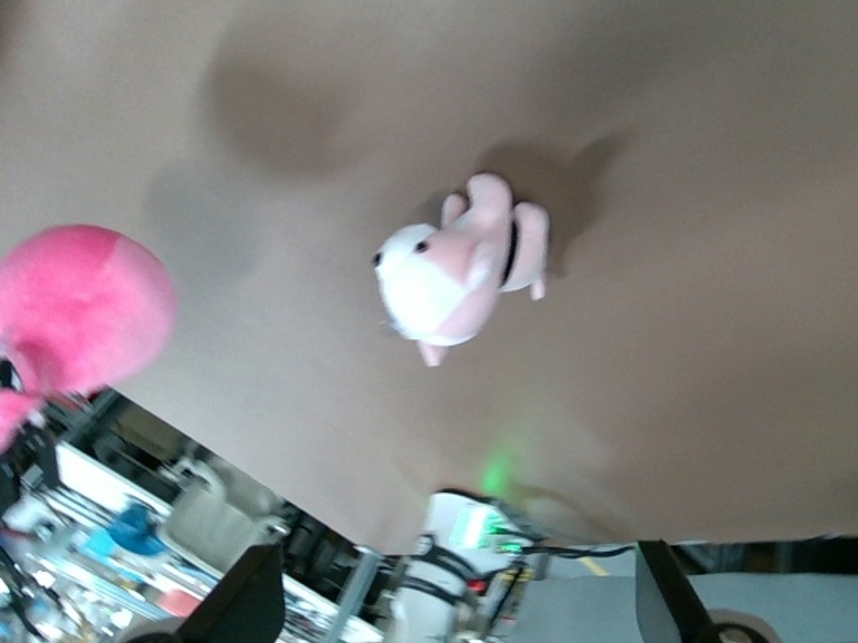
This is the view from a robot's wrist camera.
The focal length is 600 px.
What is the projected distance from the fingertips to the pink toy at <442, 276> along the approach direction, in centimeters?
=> 35.7
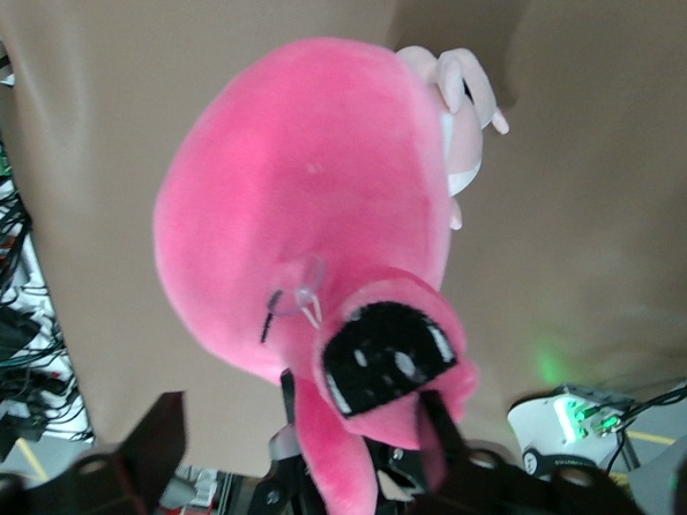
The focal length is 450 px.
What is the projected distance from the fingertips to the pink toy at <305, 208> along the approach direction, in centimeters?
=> 1.3
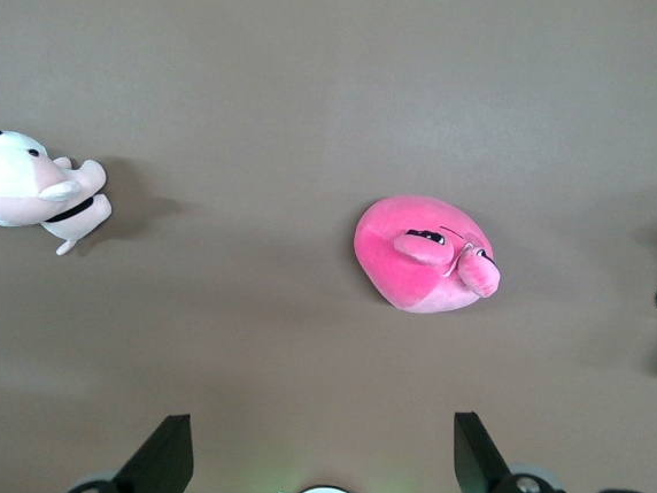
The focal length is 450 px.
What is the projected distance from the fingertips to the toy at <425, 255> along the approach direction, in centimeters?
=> 30.8
